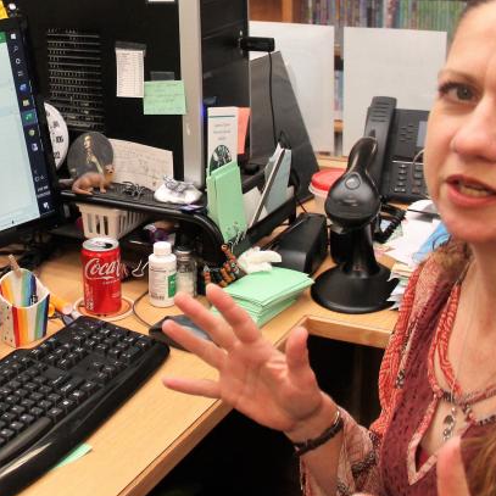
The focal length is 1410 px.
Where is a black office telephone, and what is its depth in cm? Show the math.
Pixel: (397, 149)
Edge pixels: (388, 96), (406, 201)
Apparent span = √((406 − 388)² + (201 − 96)²) = 107 px
Real span ≈ 18.4 cm
Distance = focal length × real span / apparent span = 1410 × 18.4 / 107 = 242.5 cm
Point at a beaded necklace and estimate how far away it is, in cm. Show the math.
Pixel: (451, 375)
Edge pixels: (453, 284), (469, 424)
Apparent span = √((469 − 453)² + (424 − 284)²) = 141 px
Real span ≈ 16.5 cm
Distance = focal length × real span / apparent span = 1410 × 16.5 / 141 = 165.0 cm
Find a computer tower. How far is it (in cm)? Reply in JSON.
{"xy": [135, 26], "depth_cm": 221.1}
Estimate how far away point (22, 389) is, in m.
1.80
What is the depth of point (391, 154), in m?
2.45
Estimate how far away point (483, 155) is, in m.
1.54
